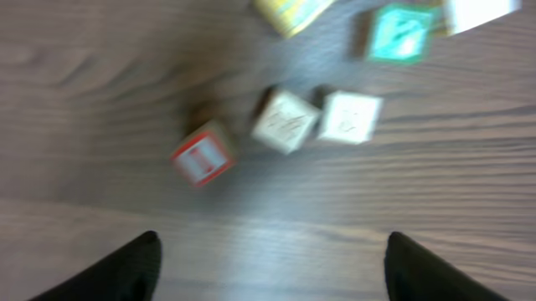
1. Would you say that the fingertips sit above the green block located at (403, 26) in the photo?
no
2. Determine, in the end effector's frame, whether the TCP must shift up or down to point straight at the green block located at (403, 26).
up
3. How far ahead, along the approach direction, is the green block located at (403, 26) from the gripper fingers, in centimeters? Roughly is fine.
~10 centimeters
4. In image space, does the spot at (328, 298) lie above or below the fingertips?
below
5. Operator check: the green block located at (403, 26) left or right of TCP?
right
